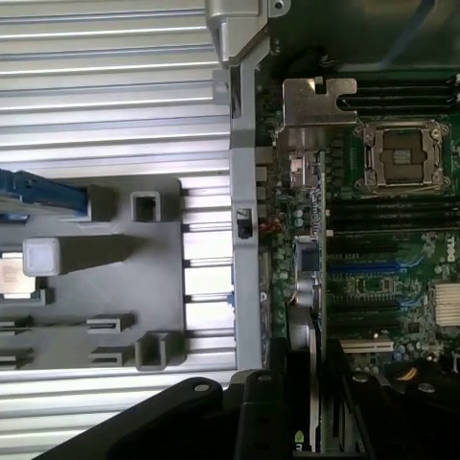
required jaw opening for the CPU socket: 0.080 meters
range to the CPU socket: 0.396 meters
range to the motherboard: 0.398 meters
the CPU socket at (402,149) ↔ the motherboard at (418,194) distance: 0.050 meters
